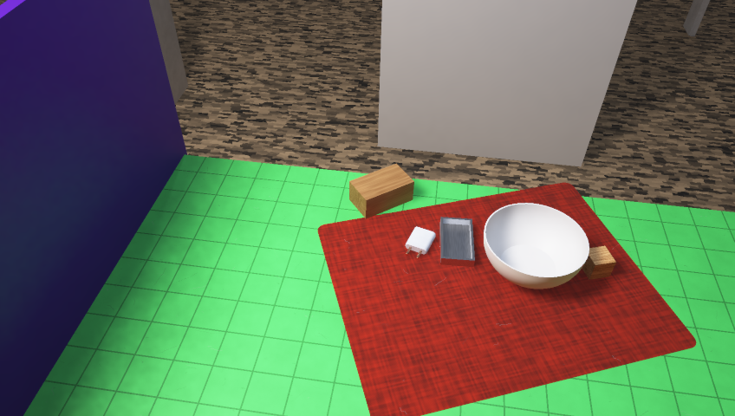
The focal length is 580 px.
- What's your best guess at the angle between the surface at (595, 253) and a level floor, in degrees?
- 0°
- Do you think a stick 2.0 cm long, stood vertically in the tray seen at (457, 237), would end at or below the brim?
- no
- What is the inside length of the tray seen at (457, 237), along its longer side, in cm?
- 9.1 cm
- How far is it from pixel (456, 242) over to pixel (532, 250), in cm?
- 12.8 cm
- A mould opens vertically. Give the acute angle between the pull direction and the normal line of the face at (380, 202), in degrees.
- 90°
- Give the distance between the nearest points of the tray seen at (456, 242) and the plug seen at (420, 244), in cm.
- 0.8 cm
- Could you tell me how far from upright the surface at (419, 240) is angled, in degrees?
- 90°
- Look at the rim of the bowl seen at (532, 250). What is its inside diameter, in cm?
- 15.8 cm
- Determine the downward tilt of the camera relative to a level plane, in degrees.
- 43°
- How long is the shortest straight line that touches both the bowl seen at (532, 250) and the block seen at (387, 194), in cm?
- 16.2 cm
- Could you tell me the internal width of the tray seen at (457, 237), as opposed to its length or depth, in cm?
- 4.7 cm
